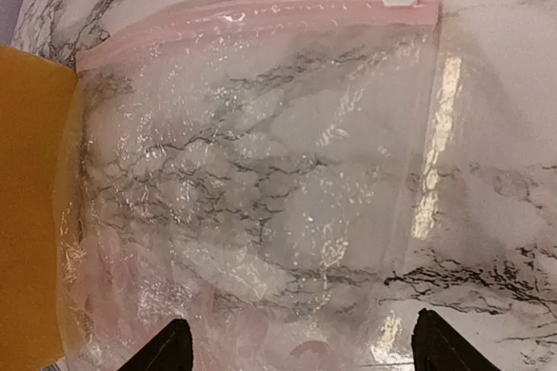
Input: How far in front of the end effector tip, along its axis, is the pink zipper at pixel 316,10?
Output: 0.097 m
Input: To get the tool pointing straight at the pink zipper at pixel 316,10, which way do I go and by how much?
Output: right 0.009 m, then up 0.093 m
